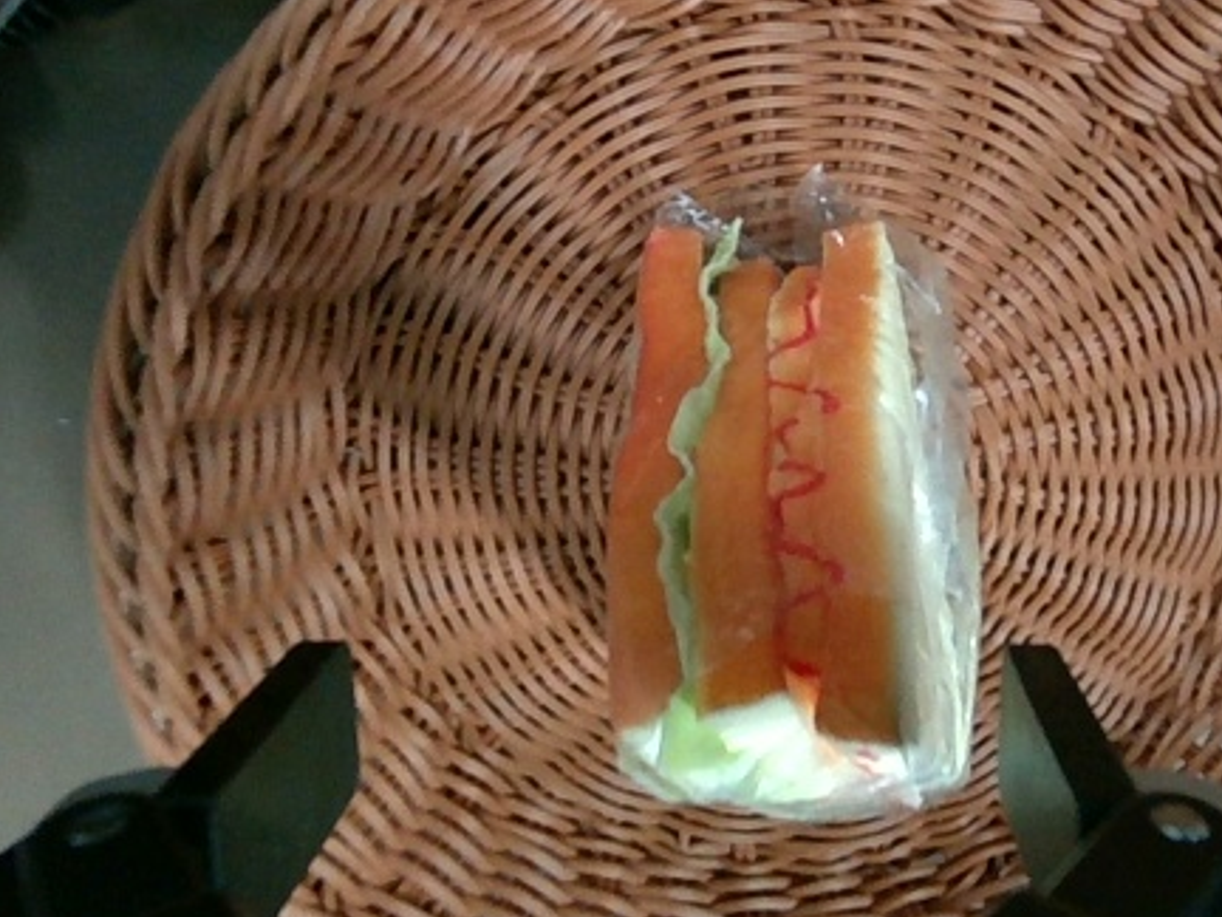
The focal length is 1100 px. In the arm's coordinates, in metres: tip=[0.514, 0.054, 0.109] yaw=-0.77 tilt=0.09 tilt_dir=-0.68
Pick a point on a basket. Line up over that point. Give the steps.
Basket: at (1214, 188)
Spot straight below the gripper: (687, 666)
Offset right in the image: about 0.125 m
Offset up in the image: about 0.065 m
Image right, in the arm's axes = (cos(yaw), sin(yaw)) = (cos(-0.77), sin(-0.77)) = (0.718, -0.696)
Image up, in the arm's axes = (-sin(yaw), cos(yaw)) = (0.696, 0.718)
Move = offset right * image right + offset up * image up = 0.125 * (0.718, -0.696) + 0.065 * (0.696, 0.718) = (0.135, -0.040) m
New position = tip + move = (0.514, 0.054) + (0.135, -0.040) = (0.649, 0.014) m
Length of the move = sqrt(0.135^2 + (-0.040)^2) = 0.141 m
Lined up already (within 0.02 m)? 0.141 >= 0.02, so no
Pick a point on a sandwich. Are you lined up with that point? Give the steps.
Sandwich: at (787, 527)
Spot straight below the gripper: (687, 666)
Offset right in the image: about 0.016 m
Offset up in the image: about 0.020 m
Image right, in the arm's axes = (cos(yaw), sin(yaw)) = (cos(-0.77), sin(-0.77)) = (0.718, -0.696)
Image up, in the arm's axes = (-sin(yaw), cos(yaw)) = (0.696, 0.718)
Move = offset right * image right + offset up * image up = 0.016 * (0.718, -0.696) + 0.020 * (0.696, 0.718) = (0.025, 0.003) m
New position = tip + move = (0.514, 0.054) + (0.025, 0.003) = (0.539, 0.057) m
Length of the move = sqrt(0.025^2 + 0.003^2) = 0.025 m
Lined up (within 0.02 m)? 0.025 >= 0.02, so no
